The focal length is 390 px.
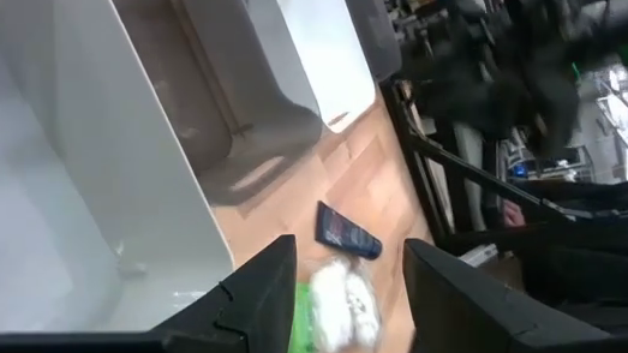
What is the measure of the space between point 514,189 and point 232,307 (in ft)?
2.28

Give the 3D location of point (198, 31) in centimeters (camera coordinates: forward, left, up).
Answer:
(30.4, 9.0, 11.2)

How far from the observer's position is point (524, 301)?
0.222ft

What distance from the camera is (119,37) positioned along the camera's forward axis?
159 mm

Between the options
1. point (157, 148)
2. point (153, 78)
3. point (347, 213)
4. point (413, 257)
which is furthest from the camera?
point (347, 213)

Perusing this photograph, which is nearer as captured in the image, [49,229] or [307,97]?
[49,229]

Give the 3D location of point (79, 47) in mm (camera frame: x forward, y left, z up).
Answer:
(169, 101, 56)

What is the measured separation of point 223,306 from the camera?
0.215 feet

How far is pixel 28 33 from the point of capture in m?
0.18

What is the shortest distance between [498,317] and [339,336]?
32.8 cm

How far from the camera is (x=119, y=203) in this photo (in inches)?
7.86

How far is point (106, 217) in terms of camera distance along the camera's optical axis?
208 millimetres

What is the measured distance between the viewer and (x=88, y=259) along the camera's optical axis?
0.21m

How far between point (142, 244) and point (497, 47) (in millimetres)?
325

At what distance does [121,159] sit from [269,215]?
0.581ft

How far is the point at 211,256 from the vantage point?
0.613 feet

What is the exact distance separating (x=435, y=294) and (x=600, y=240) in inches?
26.95

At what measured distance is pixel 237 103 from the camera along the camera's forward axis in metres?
0.32

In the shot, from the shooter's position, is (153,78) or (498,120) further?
(498,120)

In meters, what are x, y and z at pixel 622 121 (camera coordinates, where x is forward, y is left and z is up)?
(3.013, -2.417, 0.428)

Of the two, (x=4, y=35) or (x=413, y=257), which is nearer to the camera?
(x=413, y=257)

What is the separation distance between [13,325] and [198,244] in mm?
90

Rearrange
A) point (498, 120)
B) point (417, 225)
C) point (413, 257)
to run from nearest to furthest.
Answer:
point (413, 257)
point (498, 120)
point (417, 225)
